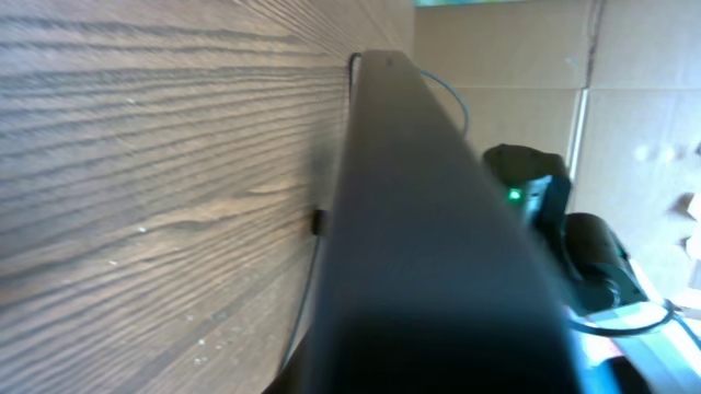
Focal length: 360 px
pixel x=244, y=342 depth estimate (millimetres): 260
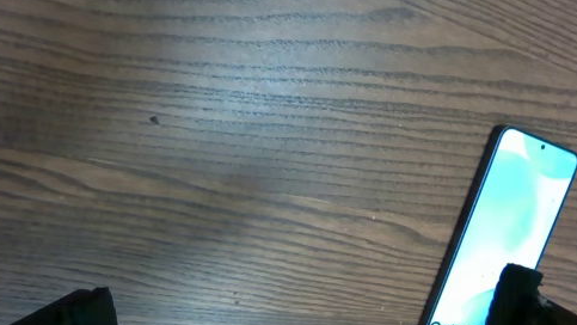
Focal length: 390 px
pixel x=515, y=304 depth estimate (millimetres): 83
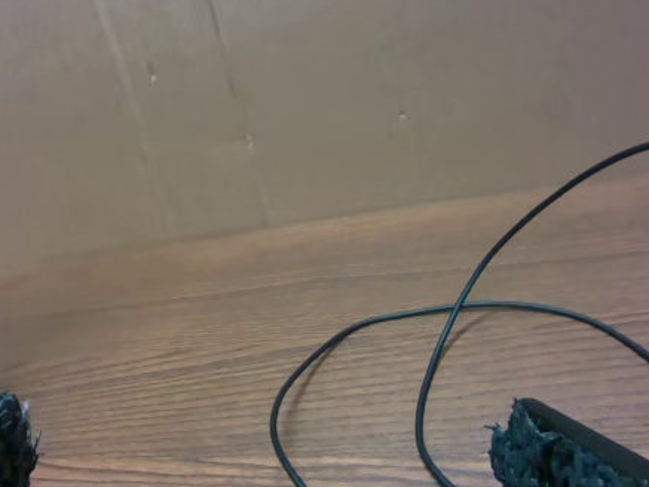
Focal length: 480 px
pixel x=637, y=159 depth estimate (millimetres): 587
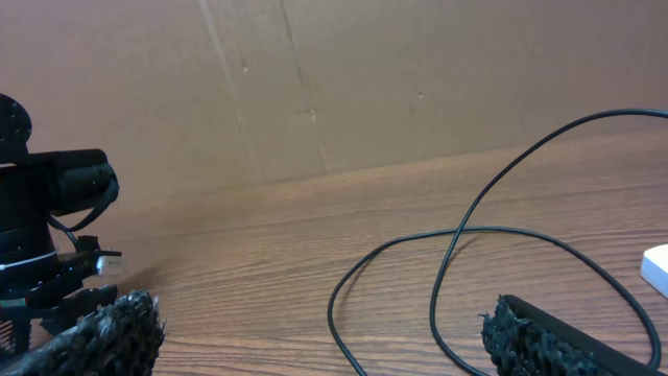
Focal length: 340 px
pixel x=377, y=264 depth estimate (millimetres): 390
